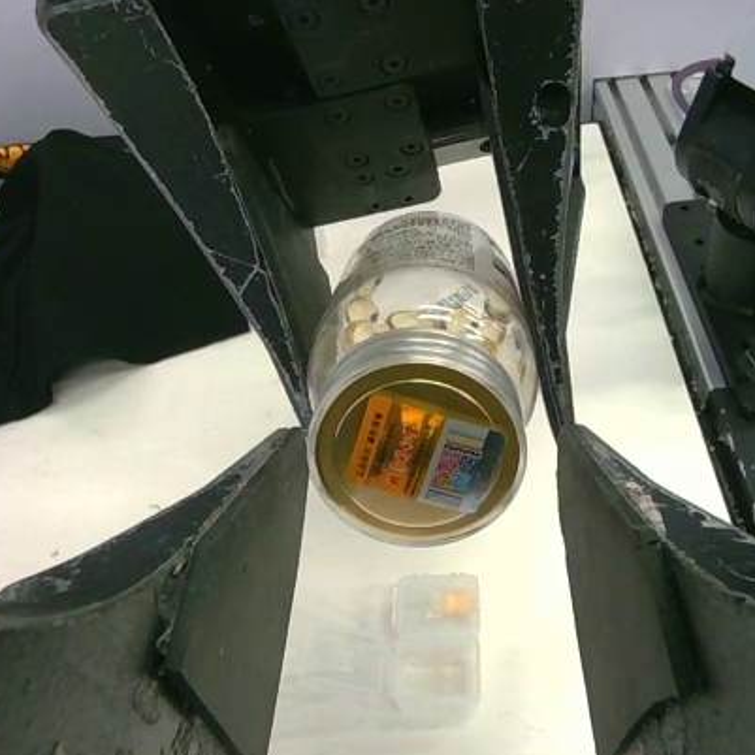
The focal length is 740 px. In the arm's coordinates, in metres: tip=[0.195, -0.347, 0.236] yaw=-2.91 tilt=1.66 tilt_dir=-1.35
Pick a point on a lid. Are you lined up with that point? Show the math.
Lid: pixel (418, 435)
Going straight down, the gripper lands at: (428, 439)
Gap right in the image ≈ 0.000 m
Gap up in the image ≈ -0.012 m
Image right, in the arm's axes = (cos(yaw), sin(yaw)) = (cos(-2.91), sin(-2.91)) = (-0.973, -0.230)
Image up, in the arm's axes = (-sin(yaw), cos(yaw)) = (0.230, -0.973)
Move = gap right · image right + gap up · image up = 0.000 · (-0.973, -0.230) + (-0.012) · (0.230, -0.973) = (-0.003, 0.012) m
Target = tip + move = (0.195, -0.347) + (-0.003, 0.012) = (0.192, -0.335) m
Distance to move = √((-0.003)² + 0.012²) = 0.012 m
Lined up (within 0.02 m)? 0.012 < 0.02, so yes
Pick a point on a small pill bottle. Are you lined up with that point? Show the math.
Small pill bottle: pixel (422, 375)
Going straight down, the gripper lands at: (428, 439)
Gap right in the image ≈ 0.003 m
Gap up in the image ≈ -0.007 m (as if seen from straight overhead; perspective puts the point's pixel above the landing spot)
Image right, in the arm's axes = (cos(yaw), sin(yaw)) = (cos(-2.91), sin(-2.91)) = (-0.973, -0.230)
Image up, in the arm's axes = (-sin(yaw), cos(yaw)) = (0.230, -0.973)
Move = gap right · image right + gap up · image up = 0.003 · (-0.973, -0.230) + (-0.007) · (0.230, -0.973) = (-0.005, 0.006) m
Target = tip + move = (0.195, -0.347) + (-0.005, 0.006) = (0.190, -0.341) m
Distance to move = √((-0.005)² + 0.006²) = 0.008 m
Lined up (within 0.02 m)? 0.008 < 0.02, so yes
